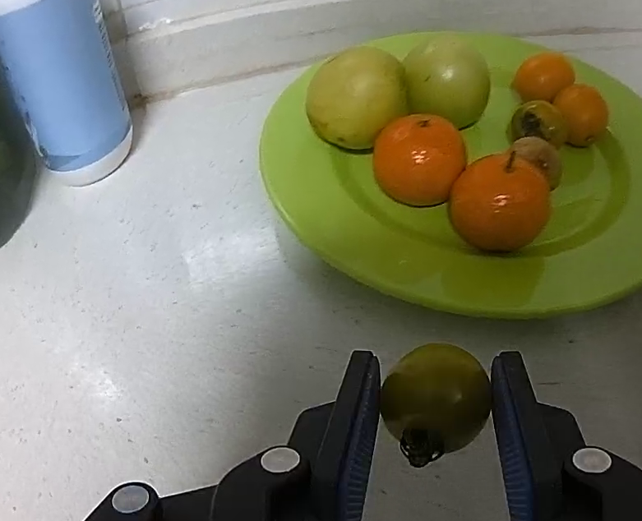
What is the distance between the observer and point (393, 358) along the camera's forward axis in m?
0.184

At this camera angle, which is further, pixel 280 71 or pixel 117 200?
pixel 280 71

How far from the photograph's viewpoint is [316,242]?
19.8 cm

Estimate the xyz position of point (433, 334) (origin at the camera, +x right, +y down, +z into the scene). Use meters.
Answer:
(0.043, 0.028, 0.189)

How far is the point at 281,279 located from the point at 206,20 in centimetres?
19.2

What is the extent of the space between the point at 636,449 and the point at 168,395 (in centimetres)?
17.4

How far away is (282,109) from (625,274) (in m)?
0.185

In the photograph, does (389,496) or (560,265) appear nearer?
(389,496)

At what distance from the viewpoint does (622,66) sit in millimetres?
313

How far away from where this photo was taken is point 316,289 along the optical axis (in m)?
0.209

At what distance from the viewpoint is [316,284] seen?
0.690 ft

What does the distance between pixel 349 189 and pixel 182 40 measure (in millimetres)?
168

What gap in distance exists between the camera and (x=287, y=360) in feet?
0.621

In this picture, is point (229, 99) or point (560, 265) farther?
point (229, 99)

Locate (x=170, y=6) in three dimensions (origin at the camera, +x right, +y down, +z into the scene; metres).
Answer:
(-0.106, -0.161, 0.291)

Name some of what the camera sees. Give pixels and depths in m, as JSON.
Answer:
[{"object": "small olive-green fruit", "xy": [436, 408], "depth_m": 0.109}, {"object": "white pump bottle", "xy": [54, 42], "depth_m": 0.202}, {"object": "green plate", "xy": [638, 206], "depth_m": 0.203}]

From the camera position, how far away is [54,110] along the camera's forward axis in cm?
22.7

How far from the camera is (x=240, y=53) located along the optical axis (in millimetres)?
316
